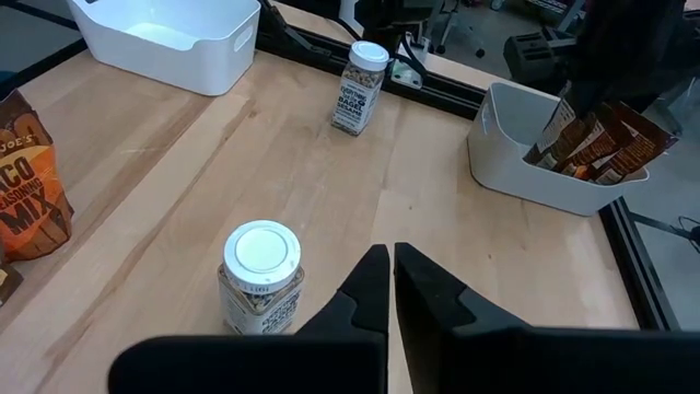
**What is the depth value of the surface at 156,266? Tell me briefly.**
I'd say 295 millimetres.

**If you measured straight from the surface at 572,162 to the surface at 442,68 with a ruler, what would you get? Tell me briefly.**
Around 301 millimetres, point to point.

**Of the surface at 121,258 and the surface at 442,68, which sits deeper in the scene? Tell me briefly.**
The surface at 442,68 lies farther out.

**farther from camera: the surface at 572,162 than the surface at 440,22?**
No.

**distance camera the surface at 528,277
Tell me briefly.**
380 millimetres, roughly.

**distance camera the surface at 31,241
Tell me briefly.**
Depth: 262 millimetres.

